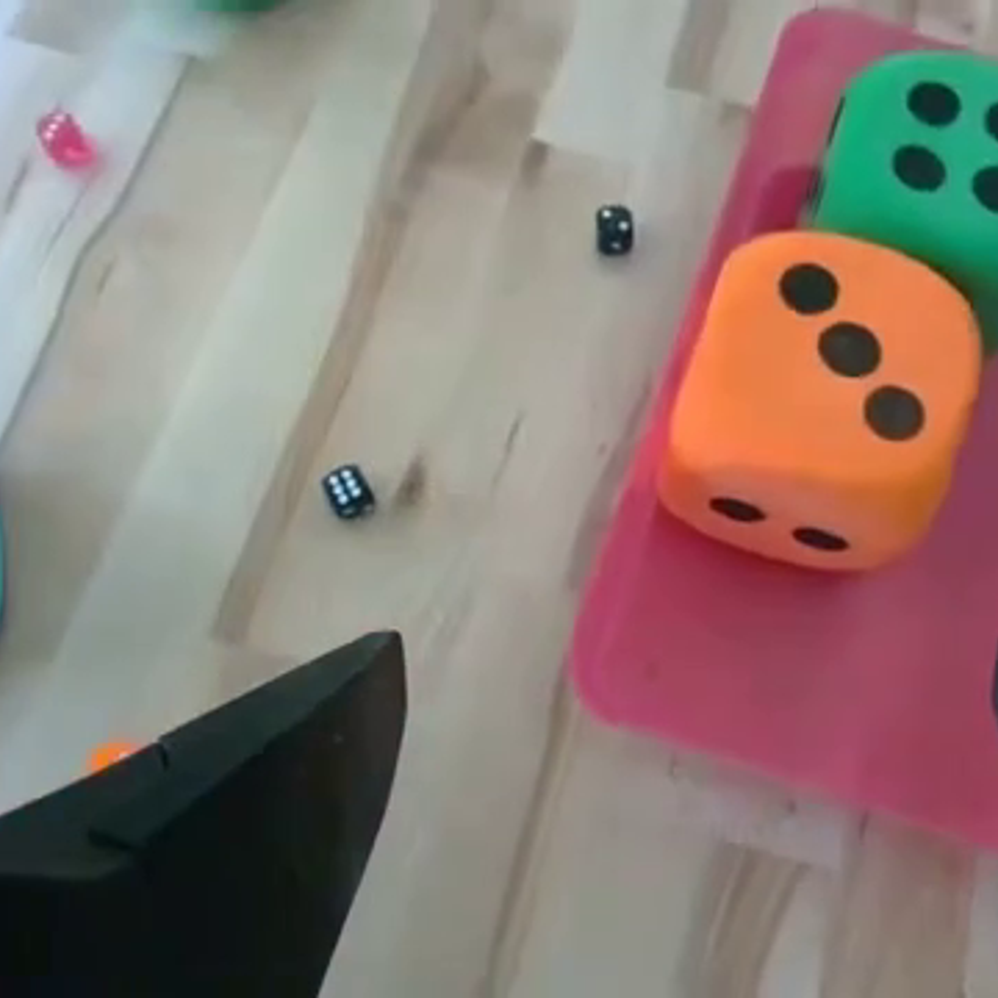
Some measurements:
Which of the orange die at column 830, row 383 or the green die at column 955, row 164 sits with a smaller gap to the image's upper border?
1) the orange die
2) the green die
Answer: 2)
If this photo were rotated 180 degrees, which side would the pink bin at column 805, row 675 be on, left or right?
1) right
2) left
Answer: 2)
